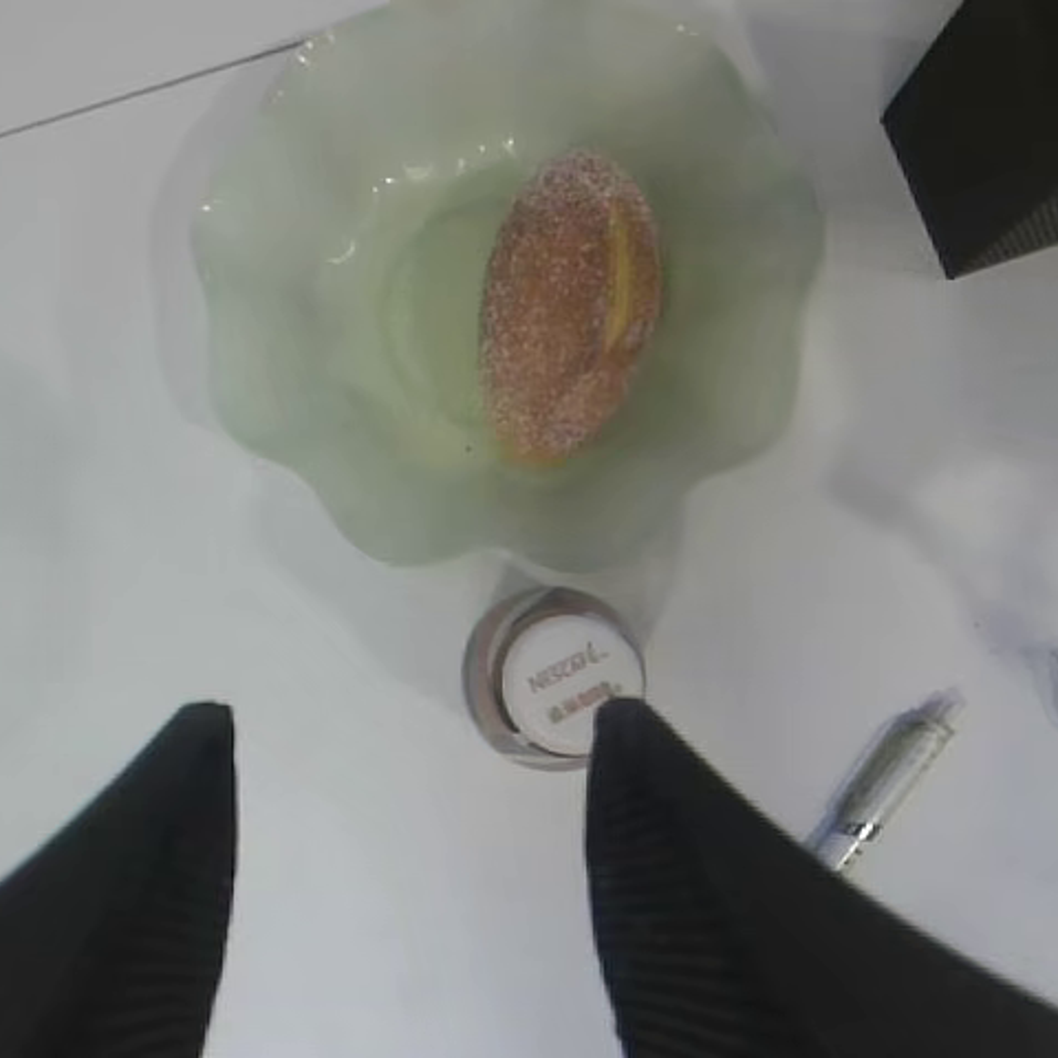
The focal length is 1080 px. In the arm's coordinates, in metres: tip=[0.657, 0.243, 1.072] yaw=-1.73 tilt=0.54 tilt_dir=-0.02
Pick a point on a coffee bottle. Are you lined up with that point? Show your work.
Coffee bottle: at (556, 675)
Where the gripper would land: (458, 710)
Gap right in the image ≈ 0.024 m
Gap up in the image ≈ 0.011 m
Image right, in the arm's axes = (cos(yaw), sin(yaw)) = (cos(-1.73), sin(-1.73)) = (-0.159, -0.987)
Image up, in the arm's axes = (-sin(yaw), cos(yaw)) = (0.987, -0.159)
Move = gap right × image right + gap up × image up = 0.024 × (-0.159, -0.987) + 0.011 × (0.987, -0.159) = (0.007, -0.025) m
New position = tip + move = (0.657, 0.243) + (0.007, -0.025) = (0.664, 0.218) m
Distance to move = √(0.007² + (-0.025)²) = 0.026 m
Lined up (within 0.02 m)? 0.026 ≥ 0.02, so no
